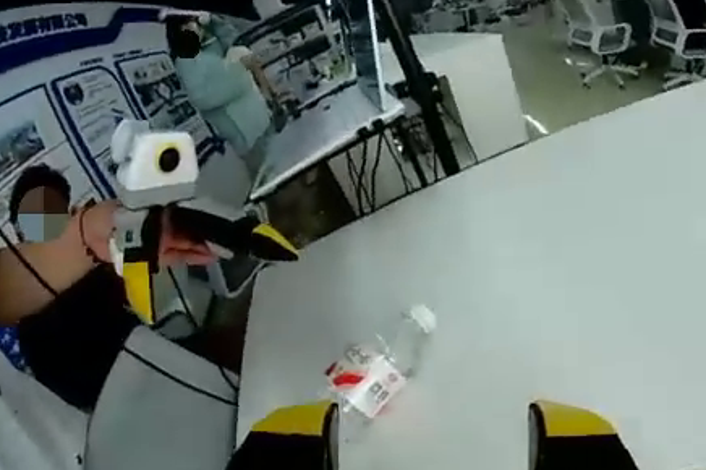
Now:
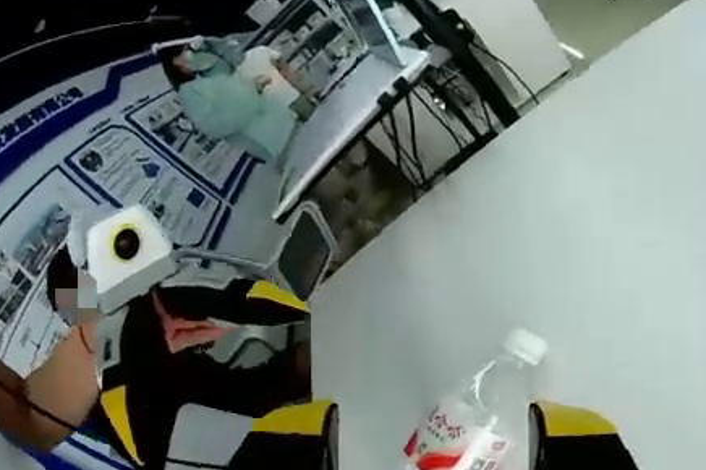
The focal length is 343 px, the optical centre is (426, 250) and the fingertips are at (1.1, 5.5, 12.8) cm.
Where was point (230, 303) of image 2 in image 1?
[233, 235]
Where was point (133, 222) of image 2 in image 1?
[179, 144]
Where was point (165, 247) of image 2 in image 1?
[194, 175]
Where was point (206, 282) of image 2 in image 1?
[218, 213]
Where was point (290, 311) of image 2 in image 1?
[286, 254]
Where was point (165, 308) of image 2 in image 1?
[172, 225]
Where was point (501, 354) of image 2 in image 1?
[404, 318]
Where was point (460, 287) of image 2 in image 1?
[383, 282]
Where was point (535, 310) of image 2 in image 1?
[439, 307]
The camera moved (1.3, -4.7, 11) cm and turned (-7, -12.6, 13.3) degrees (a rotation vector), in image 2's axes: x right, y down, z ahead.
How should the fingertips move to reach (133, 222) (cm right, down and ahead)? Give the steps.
Same point in image 1: (179, 144)
Lens distortion: too large to triangulate
Estimated depth ≈ 17.3 cm
Right of the camera ≈ -20.5 cm
Down from the camera ≈ -1.9 cm
From the fingertips = (right, down, depth) - fingertips = (-20.5, -1.9, 17.3) - (1.1, 5.5, 12.8) = (-21.6, -7.4, 4.5) cm
Would the fingertips close on that exact spot? no
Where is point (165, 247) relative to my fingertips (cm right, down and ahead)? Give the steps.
Same point in image 1: (194, 175)
Lens distortion: noticeable, but triangulation still works here
Without the rotation = (194, 175) rotated by (7, 12.6, -13.3) degrees = (273, 184)
Shift in x = 273 - 165 = 108 px
Pixels from centre = 273 - 426 = -153 px
Depth = (focal length × move right - pixels from centre × move ahead) / shift = (343 × 1.3 - (-153) × 11) / 108 = (445.9 - (-1683)) / 108 = 2128.9 / 108 = 19.7 cm
Right of the camera ≈ -19.1 cm
Down from the camera ≈ -0.2 cm
From the fingertips = (right, down, depth) - fingertips = (-19.1, -0.2, 19.7) - (1.1, 5.5, 12.8) = (-20.2, -5.7, 6.9) cm
Would the fingertips close on that exact spot? no
